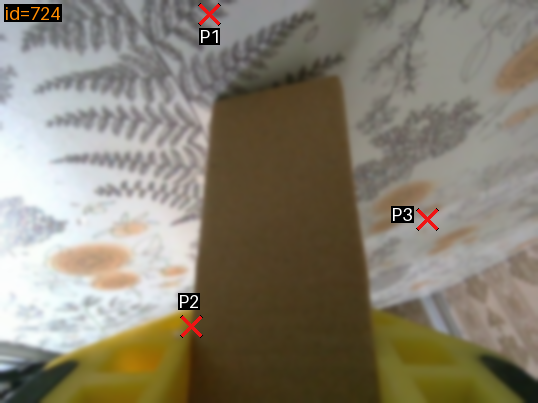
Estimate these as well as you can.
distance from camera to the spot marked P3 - 10.7 inches
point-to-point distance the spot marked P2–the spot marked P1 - 3.0 inches
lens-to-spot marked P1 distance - 3.2 inches
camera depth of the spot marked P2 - 3.0 inches
